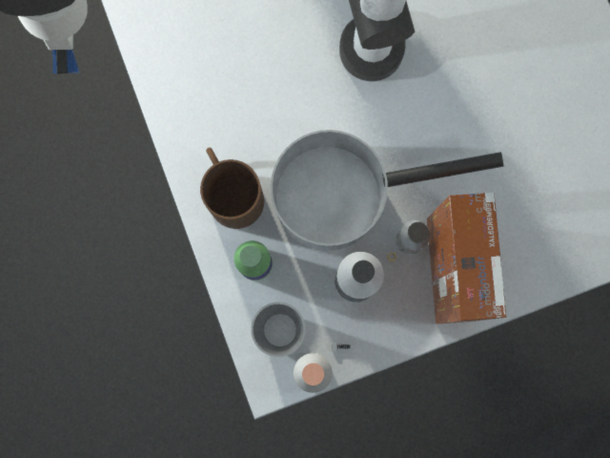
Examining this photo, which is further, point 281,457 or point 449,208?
point 281,457

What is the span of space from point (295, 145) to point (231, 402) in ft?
3.458

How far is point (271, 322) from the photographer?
4.421 ft

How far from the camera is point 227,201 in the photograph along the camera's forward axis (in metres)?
1.371

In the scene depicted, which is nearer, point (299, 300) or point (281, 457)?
point (299, 300)

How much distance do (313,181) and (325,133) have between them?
0.340ft

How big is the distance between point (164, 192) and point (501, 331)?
3.015 ft

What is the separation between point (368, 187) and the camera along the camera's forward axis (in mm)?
1373

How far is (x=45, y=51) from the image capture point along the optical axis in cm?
230.5

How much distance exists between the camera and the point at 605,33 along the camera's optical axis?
140.7 cm

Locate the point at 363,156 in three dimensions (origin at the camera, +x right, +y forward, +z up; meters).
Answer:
(0.089, 1.349, 0.111)

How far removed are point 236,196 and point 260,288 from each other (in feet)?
0.485

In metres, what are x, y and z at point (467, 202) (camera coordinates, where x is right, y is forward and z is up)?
(0.211, 1.149, 0.034)

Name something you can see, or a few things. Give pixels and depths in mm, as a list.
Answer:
- mug (232, 192): 1373 mm
- pot (344, 186): 1374 mm

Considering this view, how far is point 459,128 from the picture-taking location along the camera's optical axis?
1.389 meters

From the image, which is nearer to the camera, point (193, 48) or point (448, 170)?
point (448, 170)

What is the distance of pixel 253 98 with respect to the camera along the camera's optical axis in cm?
139.6

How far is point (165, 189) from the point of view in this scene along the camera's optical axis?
7.407ft
